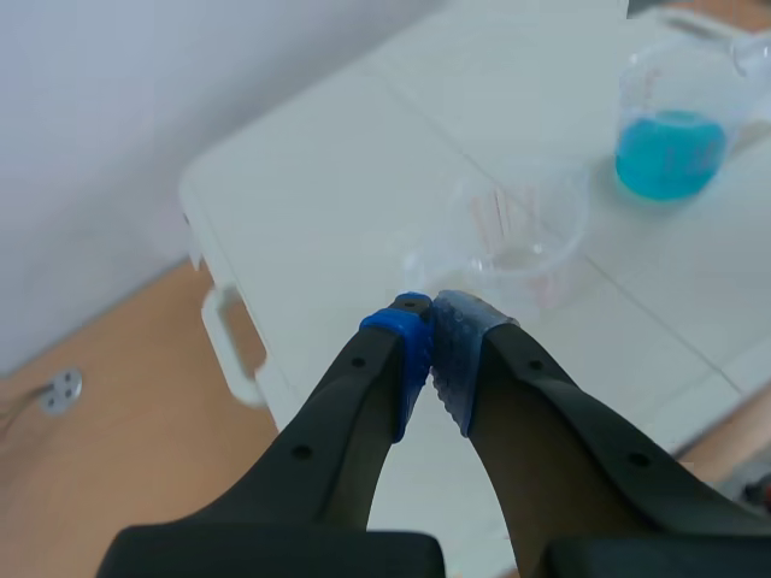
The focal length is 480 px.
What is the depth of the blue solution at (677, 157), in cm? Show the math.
Real span ≈ 7.4 cm
Endpoints: (618, 145), (720, 166)
Span in pixels = √((720 − 618)² + (166 − 145)²) = 104 px
Depth = focal length × real span ÷ span in pixels = 480 × 7.4 ÷ 104 = 34.2 cm
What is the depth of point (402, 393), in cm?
11.1
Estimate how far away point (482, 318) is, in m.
0.108
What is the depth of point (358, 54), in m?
0.745
